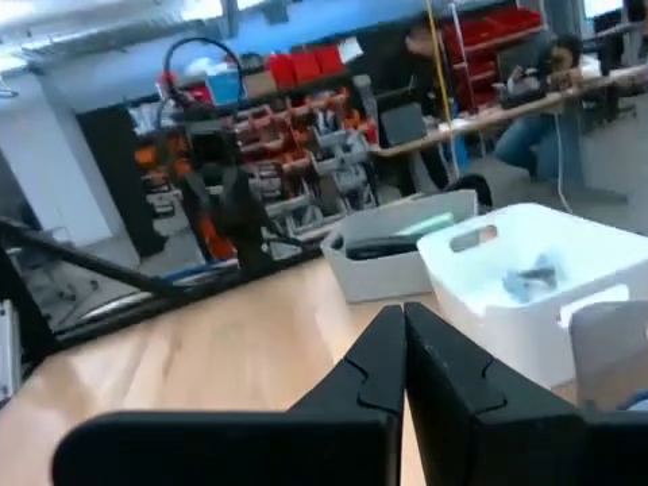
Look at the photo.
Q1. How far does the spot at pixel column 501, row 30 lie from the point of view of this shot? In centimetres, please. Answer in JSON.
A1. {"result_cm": 442}

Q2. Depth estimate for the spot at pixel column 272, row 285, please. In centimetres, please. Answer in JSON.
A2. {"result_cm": 72}

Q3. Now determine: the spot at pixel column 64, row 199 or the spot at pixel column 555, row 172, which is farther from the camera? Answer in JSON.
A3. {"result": "spot at pixel column 64, row 199"}

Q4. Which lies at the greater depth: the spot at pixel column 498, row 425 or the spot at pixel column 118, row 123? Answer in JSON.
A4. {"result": "spot at pixel column 118, row 123"}

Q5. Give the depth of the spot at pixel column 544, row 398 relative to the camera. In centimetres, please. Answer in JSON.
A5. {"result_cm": 6}

